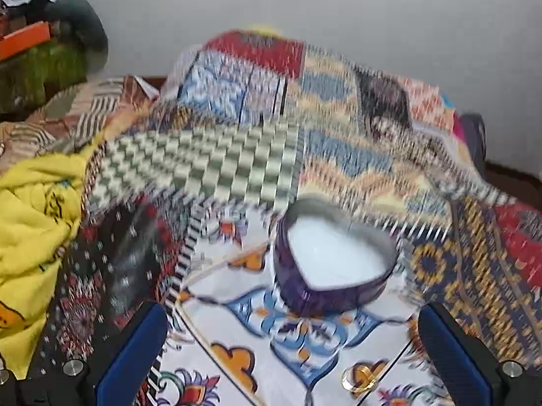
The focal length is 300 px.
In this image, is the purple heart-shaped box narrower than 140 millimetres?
yes
